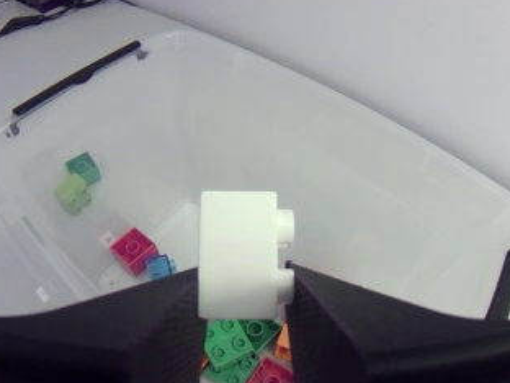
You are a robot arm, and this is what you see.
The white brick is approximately twenty millimetres in width.
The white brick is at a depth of ninety-three millimetres.
